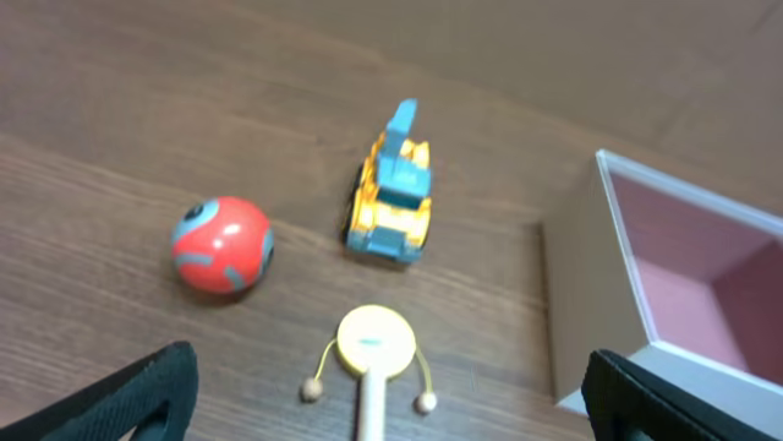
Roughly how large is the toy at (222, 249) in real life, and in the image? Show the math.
Physical size: about 5.5 cm
Endpoints: (222, 197), (222, 293)
Size in pixels = 293 - 197 = 96 px
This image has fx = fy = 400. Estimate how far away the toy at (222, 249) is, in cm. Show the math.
Distance = focal length * physical size / size in pixels = 400 * 5.5 / 96 = 22.9 cm
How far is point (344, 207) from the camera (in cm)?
34.1
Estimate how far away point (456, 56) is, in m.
0.57
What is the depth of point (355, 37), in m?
0.57
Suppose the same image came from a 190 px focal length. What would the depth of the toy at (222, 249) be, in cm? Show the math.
Distance = focal length * physical size / size in pixels = 190 * 5.5 / 96 = 10.9 cm
